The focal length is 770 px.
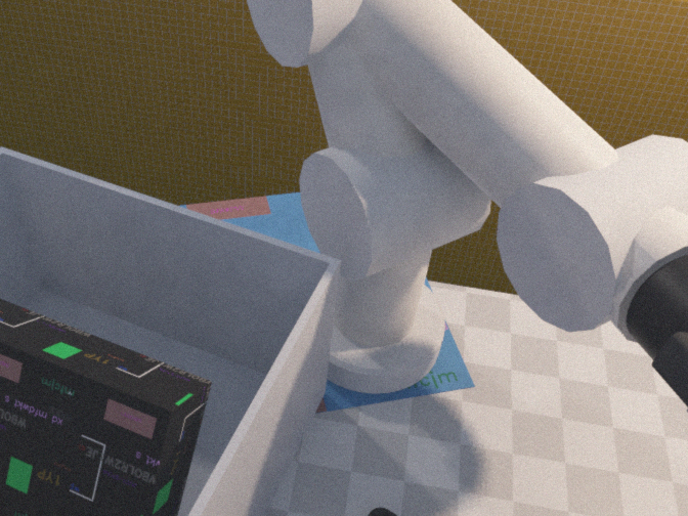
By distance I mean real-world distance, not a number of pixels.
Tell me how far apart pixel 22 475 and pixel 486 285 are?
3.022ft

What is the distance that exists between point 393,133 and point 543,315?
0.164 m

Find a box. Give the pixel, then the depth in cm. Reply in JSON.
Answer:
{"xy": [28, 416], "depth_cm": 49.3}

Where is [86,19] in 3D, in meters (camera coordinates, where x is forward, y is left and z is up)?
(1.040, 0.355, 0.328)

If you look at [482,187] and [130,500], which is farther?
[482,187]

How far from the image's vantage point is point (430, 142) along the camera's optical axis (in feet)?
1.876

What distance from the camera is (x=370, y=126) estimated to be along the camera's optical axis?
0.550 m

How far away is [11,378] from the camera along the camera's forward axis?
49.2 cm

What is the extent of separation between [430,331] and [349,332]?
76 mm

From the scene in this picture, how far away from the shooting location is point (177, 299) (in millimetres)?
658

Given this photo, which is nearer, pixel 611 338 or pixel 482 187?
pixel 482 187

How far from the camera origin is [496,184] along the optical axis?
0.518 meters

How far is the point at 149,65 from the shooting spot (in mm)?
1078

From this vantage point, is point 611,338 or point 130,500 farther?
point 611,338

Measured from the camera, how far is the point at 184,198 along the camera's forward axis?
125.2 cm

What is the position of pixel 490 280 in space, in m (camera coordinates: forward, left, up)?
(1.287, -0.244, -0.037)

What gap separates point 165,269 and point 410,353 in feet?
0.734

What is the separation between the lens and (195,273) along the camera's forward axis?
0.624 metres
